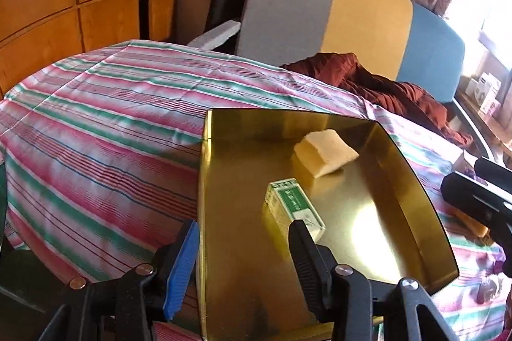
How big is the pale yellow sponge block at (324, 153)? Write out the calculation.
True size: about 6.4 cm
Endpoints: (307, 134), (339, 169)
Size in pixels = sqrt((339 - 307)^2 + (169 - 134)^2) = 47 px
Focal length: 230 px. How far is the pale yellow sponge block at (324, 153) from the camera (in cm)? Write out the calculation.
Distance from the camera = focal length * true size / size in pixels = 230 * 6.4 / 47 = 31.3 cm
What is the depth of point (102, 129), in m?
0.329
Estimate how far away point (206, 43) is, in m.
0.684
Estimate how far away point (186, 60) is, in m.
0.529
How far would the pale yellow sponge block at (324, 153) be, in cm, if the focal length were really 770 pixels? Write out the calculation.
Distance from the camera = focal length * true size / size in pixels = 770 * 6.4 / 47 = 104.9 cm
